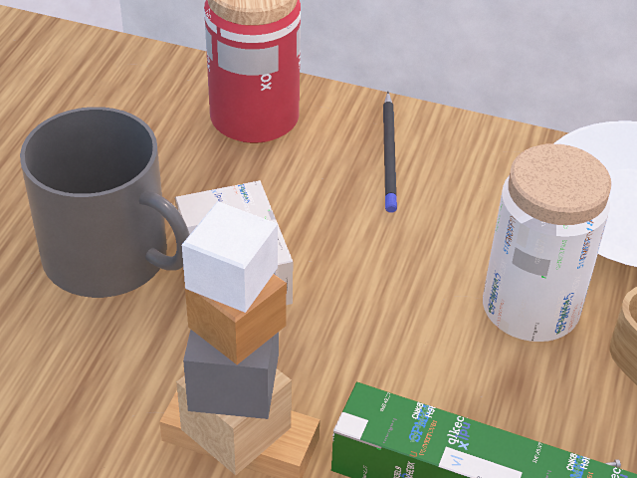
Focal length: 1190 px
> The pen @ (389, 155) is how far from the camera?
93.3 centimetres
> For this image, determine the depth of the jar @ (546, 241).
74.1 centimetres
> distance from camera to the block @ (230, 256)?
60.4 centimetres
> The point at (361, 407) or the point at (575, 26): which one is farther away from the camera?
The point at (575, 26)
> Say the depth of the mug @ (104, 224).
78.5 centimetres
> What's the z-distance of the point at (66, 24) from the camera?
105.8 centimetres
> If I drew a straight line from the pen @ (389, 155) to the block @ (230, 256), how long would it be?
35.2 centimetres
